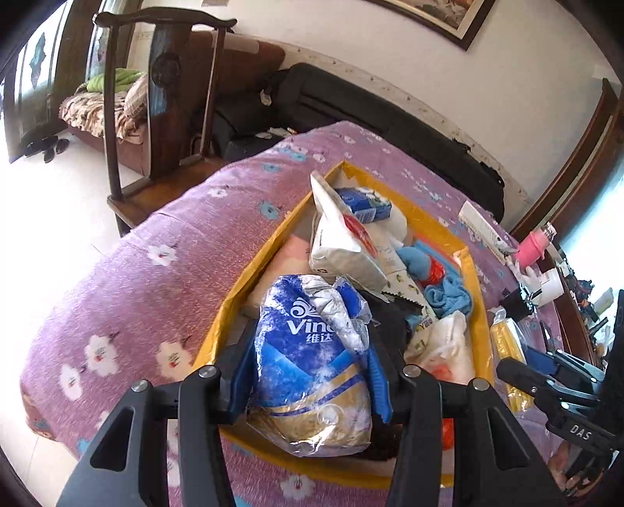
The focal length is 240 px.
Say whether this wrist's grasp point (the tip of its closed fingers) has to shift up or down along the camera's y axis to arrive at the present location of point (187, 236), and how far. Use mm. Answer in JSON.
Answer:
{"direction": "up", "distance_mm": 55}

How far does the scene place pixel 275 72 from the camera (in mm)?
1270

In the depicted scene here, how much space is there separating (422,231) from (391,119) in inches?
53.43

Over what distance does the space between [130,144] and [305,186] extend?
1.41 metres

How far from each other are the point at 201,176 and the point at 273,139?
0.69m

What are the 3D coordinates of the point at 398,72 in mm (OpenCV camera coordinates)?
(615, -1337, 1210)

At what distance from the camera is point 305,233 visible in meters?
0.22

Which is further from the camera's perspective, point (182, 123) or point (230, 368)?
point (182, 123)

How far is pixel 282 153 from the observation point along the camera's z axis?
32.8cm

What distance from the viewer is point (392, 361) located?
3.25 inches

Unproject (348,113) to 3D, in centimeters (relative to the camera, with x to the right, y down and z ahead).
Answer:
(24.2, -96.0, 131.9)

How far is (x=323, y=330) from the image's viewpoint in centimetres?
9.7

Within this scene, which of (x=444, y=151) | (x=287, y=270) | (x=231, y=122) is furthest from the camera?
(x=444, y=151)

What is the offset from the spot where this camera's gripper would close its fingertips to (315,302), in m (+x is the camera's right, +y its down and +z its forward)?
(0.002, -0.016, -0.020)

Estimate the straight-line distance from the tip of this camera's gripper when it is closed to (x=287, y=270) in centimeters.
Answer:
4.9

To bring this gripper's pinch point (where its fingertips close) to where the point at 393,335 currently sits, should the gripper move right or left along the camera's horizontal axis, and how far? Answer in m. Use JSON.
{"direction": "right", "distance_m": 0.052}

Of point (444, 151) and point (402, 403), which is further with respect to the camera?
point (444, 151)

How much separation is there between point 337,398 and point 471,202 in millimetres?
819

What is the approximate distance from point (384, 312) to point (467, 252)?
0.24 m

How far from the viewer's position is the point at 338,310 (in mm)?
108

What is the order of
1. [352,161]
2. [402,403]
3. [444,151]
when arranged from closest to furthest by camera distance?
[402,403] < [352,161] < [444,151]

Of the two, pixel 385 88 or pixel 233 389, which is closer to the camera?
pixel 233 389

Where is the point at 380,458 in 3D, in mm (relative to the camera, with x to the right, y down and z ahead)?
(40, 112, 99)

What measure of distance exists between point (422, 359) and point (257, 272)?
0.467 ft

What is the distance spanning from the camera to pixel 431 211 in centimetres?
44.3

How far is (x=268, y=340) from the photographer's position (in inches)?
3.72

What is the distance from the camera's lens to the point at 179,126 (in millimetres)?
554
